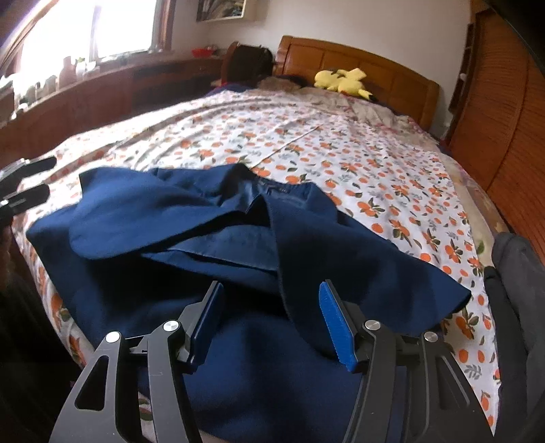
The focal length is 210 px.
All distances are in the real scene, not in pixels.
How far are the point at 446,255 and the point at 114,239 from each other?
1.583 ft

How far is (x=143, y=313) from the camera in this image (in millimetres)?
121

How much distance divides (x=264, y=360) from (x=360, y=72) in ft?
6.11

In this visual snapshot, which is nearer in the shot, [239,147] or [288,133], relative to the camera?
[239,147]

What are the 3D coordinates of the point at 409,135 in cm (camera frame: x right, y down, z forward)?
(86.1, -60.9, 100.7)

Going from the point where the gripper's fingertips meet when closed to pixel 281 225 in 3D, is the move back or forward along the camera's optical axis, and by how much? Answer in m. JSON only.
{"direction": "forward", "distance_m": 0.022}

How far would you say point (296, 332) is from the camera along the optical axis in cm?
13.0

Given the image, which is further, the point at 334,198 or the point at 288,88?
the point at 288,88

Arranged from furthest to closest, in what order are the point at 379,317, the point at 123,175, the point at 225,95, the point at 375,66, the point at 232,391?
the point at 375,66 > the point at 225,95 > the point at 123,175 > the point at 379,317 > the point at 232,391

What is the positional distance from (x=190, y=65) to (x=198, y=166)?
1541 mm

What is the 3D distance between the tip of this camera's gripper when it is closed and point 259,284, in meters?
0.01

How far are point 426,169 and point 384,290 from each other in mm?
693

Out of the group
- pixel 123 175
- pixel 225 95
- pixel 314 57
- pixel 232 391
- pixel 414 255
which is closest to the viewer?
pixel 232 391

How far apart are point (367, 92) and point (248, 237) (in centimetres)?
164.2

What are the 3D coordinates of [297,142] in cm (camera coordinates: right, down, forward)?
(6.6, -24.2, 52.8)

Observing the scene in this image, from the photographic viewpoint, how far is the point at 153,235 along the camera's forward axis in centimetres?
14.9

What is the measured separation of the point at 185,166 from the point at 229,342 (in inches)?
13.57

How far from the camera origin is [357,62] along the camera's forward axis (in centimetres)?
124.0

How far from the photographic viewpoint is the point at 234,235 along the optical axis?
16.6 centimetres

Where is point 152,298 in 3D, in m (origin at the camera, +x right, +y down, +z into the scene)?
(-0.088, 0.049, 0.130)

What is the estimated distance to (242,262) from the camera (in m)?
0.15

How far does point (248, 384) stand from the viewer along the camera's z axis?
0.10 metres

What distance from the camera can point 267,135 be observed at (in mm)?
541

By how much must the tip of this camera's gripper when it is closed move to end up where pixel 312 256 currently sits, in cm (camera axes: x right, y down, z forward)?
(2.7, -1.9, 1.9)

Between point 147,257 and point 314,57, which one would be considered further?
point 314,57

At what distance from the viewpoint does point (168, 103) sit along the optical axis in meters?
1.19

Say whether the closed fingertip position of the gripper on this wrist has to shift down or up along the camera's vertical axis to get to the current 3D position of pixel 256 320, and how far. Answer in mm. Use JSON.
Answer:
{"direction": "down", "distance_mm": 23}
